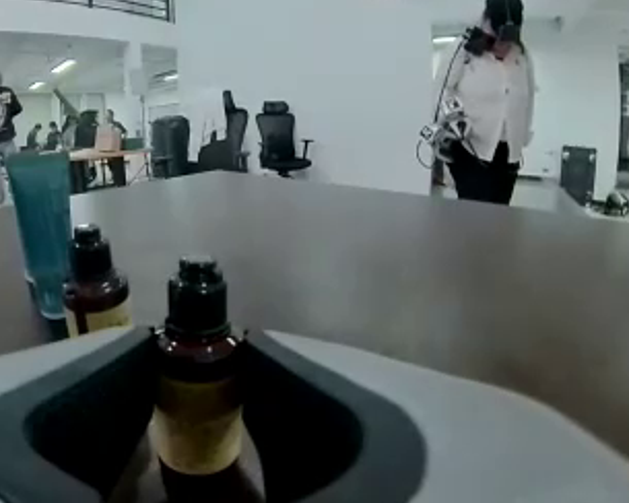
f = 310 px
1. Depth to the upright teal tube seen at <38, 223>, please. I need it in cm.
~12.0 centimetres
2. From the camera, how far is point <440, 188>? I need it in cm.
~434.7 centimetres
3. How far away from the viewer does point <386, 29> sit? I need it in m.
~2.929 metres
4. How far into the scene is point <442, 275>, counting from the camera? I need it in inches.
~11.1 inches
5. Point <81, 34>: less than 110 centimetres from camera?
nope
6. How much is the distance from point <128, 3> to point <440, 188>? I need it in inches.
~210.2 inches
